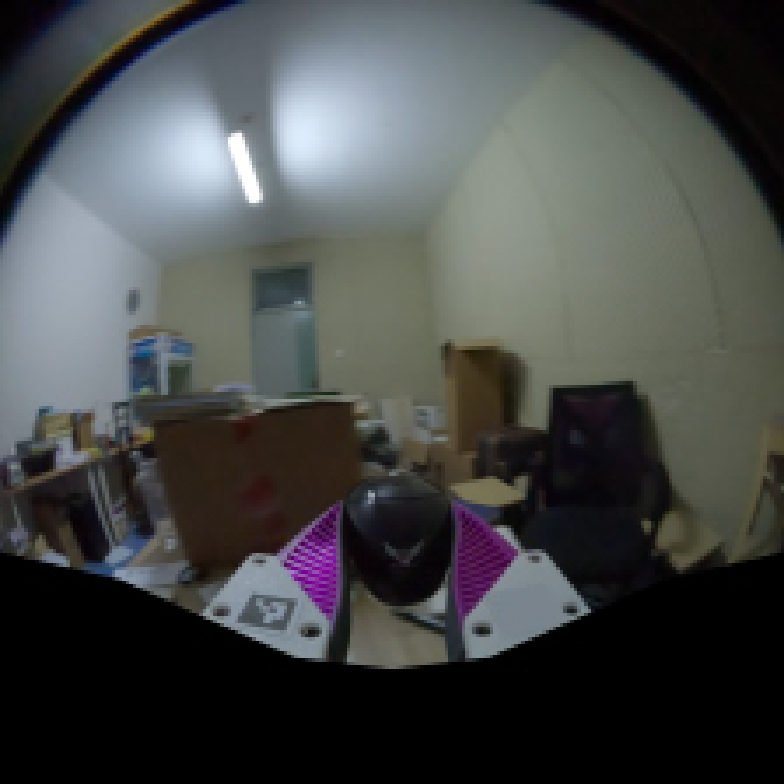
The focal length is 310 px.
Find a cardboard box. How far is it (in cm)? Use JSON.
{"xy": [474, 379], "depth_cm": 220.1}
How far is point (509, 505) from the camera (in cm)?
134.9
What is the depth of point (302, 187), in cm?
262.7
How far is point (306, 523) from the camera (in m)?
0.546
